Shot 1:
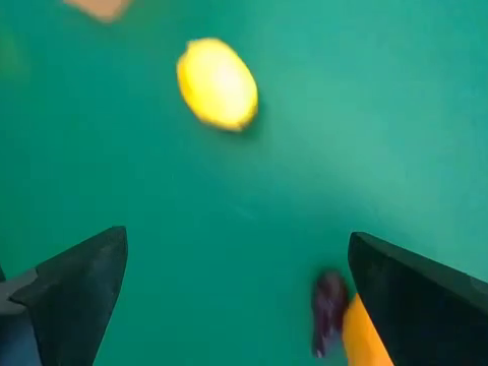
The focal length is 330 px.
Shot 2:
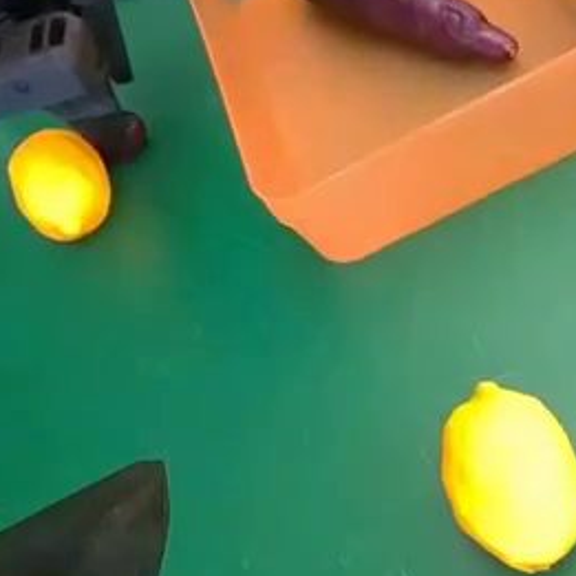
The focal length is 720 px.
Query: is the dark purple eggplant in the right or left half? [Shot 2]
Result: right
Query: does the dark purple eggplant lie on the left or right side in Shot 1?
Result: right
